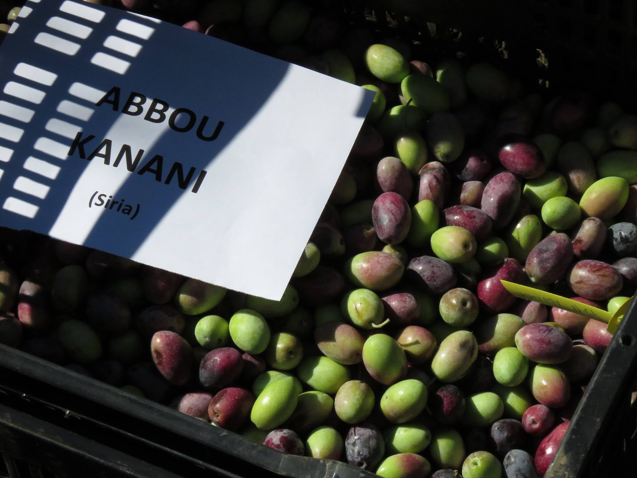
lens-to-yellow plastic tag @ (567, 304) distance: 17.1 in
